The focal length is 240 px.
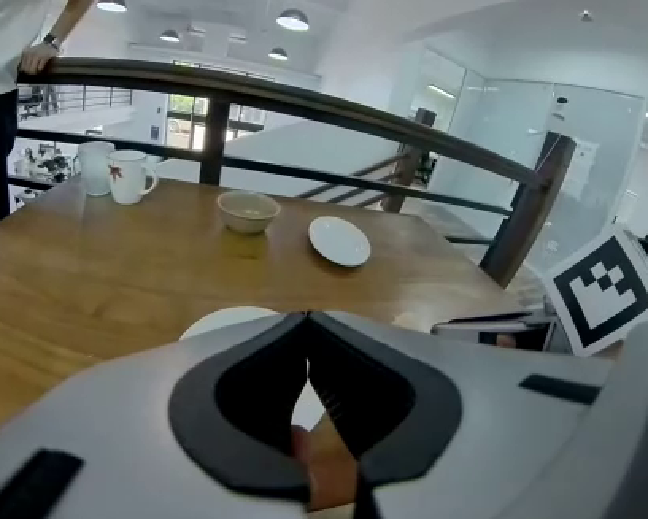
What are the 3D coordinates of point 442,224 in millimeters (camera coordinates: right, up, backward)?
(1686, 443, -3263)

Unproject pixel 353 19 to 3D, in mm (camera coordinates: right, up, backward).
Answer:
(566, 3673, -2590)

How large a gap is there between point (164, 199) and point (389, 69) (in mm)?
3339

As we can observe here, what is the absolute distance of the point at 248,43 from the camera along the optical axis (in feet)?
10.526

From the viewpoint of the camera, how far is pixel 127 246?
0.294 metres

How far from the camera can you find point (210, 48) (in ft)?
10.191

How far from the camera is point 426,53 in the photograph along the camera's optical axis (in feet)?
8.426

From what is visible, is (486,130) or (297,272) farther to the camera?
(486,130)

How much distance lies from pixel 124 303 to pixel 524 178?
1.479 meters

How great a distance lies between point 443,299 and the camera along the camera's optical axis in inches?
16.68

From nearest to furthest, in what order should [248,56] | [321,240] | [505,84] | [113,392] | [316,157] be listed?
[113,392] → [321,240] → [316,157] → [505,84] → [248,56]

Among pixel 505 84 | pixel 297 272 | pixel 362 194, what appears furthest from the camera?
pixel 505 84

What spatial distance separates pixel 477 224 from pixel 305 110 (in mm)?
3667

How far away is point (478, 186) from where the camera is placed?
3280 millimetres

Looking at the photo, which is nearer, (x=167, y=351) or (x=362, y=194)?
(x=167, y=351)

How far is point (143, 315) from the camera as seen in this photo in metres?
0.231

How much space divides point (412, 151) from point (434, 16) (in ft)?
4.622

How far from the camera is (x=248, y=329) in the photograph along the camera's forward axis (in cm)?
9.6

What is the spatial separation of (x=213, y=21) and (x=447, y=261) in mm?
5234

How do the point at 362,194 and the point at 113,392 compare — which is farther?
the point at 362,194

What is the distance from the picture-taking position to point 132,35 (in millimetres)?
2439

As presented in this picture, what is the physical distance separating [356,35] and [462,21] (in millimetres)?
2071

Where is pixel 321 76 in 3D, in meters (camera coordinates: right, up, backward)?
(0.016, 3.432, -3.718)
